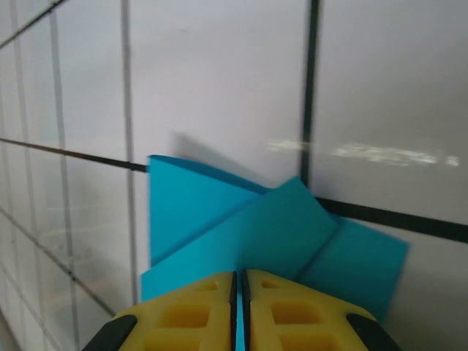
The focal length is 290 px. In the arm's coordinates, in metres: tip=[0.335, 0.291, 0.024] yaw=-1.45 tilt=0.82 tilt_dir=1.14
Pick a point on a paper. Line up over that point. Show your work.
Paper: at (241, 227)
Where the gripper would land: (258, 276)
Gap right in the picture ≈ 0.001 m
Gap up in the picture ≈ 0.019 m
Picture right, in the arm's axes = (cos(yaw), sin(yaw)) = (cos(-1.45), sin(-1.45)) = (0.121, -0.993)
Picture up, in the arm's axes = (-sin(yaw), cos(yaw)) = (0.993, 0.121)
Move = gap right × picture right + gap up × picture up = 0.001 × (0.121, -0.993) + 0.019 × (0.993, 0.121) = (0.019, 0.001) m
Goal = tip + move = (0.335, 0.291) + (0.019, 0.001) = (0.354, 0.292) m
Distance to move = √(0.019² + 0.001²) = 0.019 m
Lined up already (within 0.02 m)? 0.019 < 0.02, so yes
